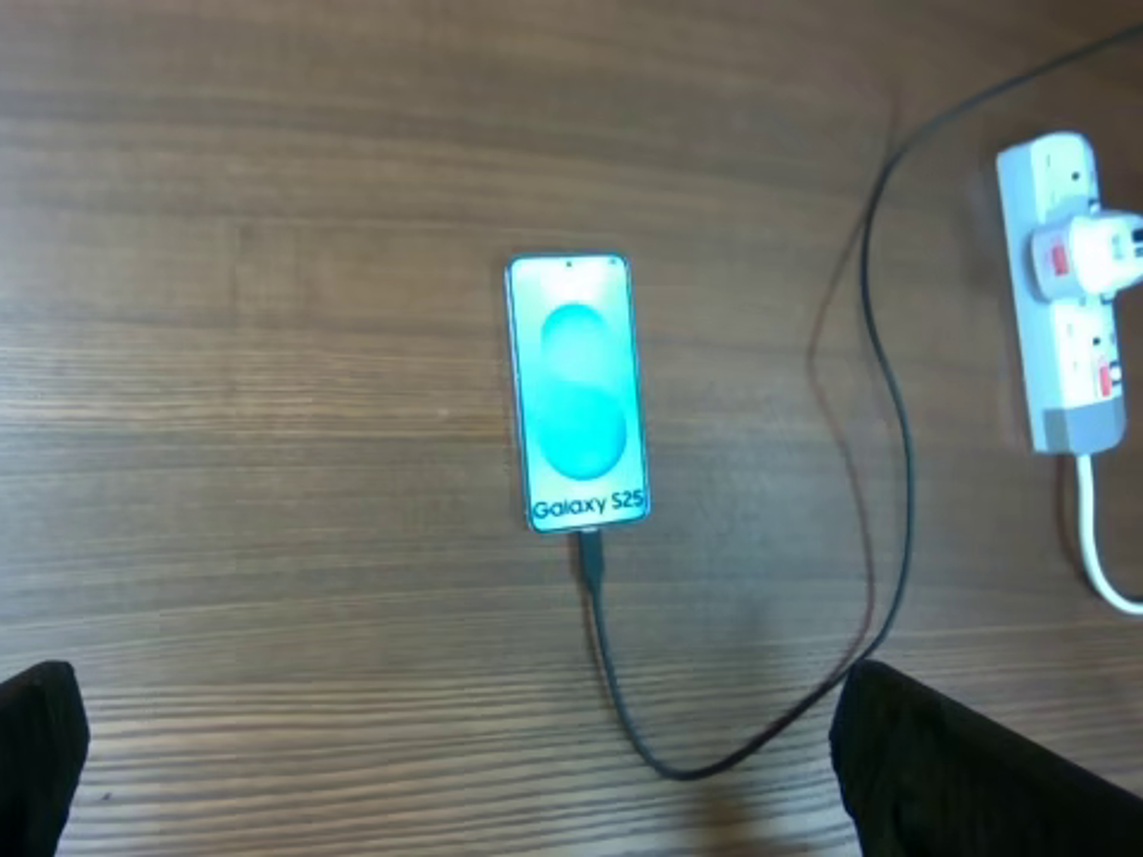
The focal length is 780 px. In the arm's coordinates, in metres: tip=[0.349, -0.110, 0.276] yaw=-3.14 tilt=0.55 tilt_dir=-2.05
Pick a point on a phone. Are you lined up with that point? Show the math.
Phone: at (567, 289)
Spot straight below the gripper: (296, 513)
Error right in the image ~ 0.140 m
Error up in the image ~ 0.120 m
Image right, in the arm's axes = (cos(yaw), sin(yaw)) = (cos(-3.14), sin(-3.14)) = (-1.000, -0.002)
Image up, in the arm's axes = (-sin(yaw), cos(yaw)) = (0.002, -1.000)
Move = error right * image right + error up * image up = 0.140 * (-1.000, -0.002) + 0.120 * (0.002, -1.000) = (-0.140, -0.120) m
New position = tip + move = (0.349, -0.110) + (-0.140, -0.120) = (0.209, -0.230) m
Distance to move = sqrt((-0.140)**2 + (-0.120)**2) = 0.184 m
Lined up (within 0.02 m)? 0.184 >= 0.02, so no
